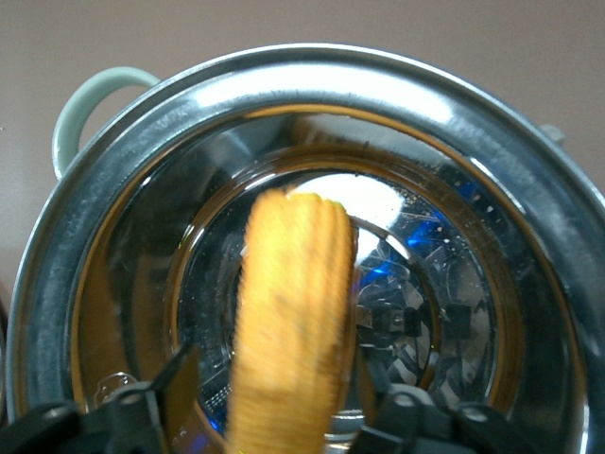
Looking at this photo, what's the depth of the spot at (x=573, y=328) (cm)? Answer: Looks like 11.7 cm.
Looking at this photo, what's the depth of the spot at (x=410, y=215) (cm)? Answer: Looks like 19.0 cm.
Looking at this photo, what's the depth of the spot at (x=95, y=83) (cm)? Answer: Looks like 16.8 cm.
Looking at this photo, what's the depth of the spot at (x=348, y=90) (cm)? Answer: Looks like 13.2 cm.
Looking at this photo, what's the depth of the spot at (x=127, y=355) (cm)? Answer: Looks like 19.6 cm.
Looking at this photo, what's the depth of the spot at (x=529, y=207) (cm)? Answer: Looks like 11.8 cm.
